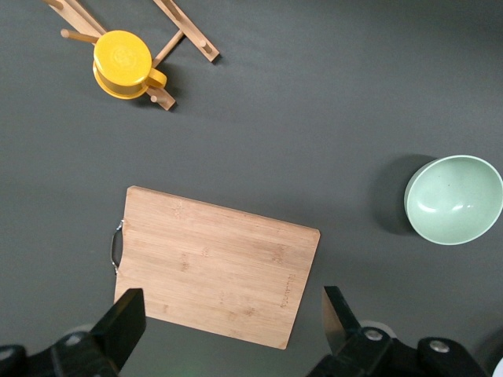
how wide the wooden cutting board is? No need to be exact.
I'd say 0.33 m.

What's the length of the vector from the wooden cutting board at (x=218, y=270) to the green bowl at (x=454, y=192)? No need to be exact.
It's about 0.41 m.

